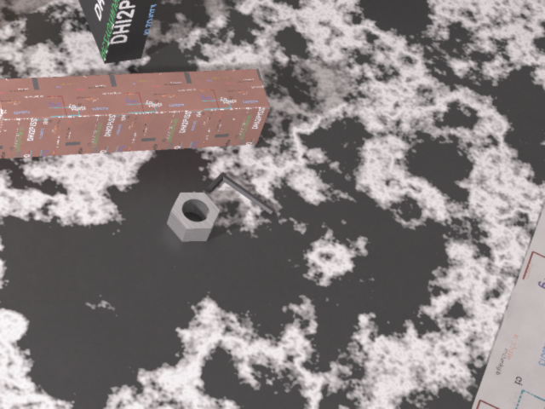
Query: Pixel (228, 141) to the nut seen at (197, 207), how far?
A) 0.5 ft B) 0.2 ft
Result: B)
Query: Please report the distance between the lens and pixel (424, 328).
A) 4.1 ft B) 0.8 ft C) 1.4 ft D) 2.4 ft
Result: A)
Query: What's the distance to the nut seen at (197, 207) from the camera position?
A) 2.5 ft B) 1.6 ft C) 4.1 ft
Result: C)
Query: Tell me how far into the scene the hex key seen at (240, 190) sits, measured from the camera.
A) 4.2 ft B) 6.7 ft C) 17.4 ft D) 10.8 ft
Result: A)
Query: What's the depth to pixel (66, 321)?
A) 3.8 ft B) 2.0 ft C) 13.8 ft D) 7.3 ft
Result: A)
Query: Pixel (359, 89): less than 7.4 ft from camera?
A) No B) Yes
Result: B)
